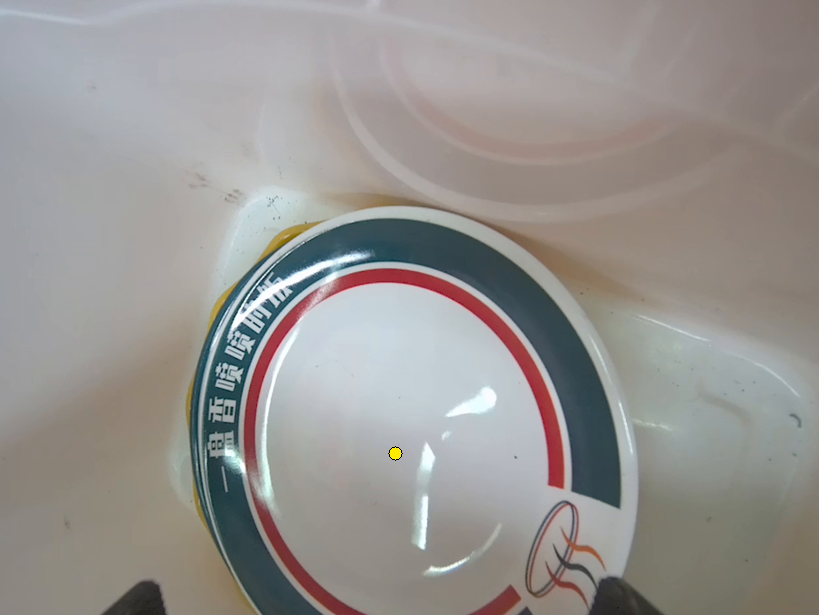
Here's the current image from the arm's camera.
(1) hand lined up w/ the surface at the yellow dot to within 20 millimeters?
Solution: nope
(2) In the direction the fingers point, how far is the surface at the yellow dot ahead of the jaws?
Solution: 91 millimeters
